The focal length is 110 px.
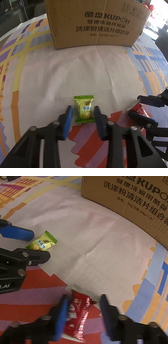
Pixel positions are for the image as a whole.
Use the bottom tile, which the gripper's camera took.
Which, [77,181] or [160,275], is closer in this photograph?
[160,275]

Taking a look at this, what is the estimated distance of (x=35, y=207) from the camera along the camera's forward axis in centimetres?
19.6

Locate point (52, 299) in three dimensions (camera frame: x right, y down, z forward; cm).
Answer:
(-3.8, 4.8, 12.1)

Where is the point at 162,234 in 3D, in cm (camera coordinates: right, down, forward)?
(14.0, -4.9, 15.2)

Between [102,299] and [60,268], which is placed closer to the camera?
[102,299]

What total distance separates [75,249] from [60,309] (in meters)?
0.090

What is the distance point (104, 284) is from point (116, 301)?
0.088ft

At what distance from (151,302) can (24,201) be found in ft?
1.079

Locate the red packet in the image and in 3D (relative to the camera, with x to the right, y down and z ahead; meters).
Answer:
(78, 313), at (-0.006, 0.057, 0.105)

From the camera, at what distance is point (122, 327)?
66 millimetres

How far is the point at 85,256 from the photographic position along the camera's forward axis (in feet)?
0.488

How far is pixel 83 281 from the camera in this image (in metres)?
0.133

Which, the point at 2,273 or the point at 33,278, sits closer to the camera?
the point at 2,273

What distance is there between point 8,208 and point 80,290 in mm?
262

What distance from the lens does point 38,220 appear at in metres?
0.177

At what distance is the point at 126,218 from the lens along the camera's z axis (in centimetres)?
18.7

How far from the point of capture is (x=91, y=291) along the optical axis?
0.129 metres

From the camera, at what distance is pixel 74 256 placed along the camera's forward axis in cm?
14.8
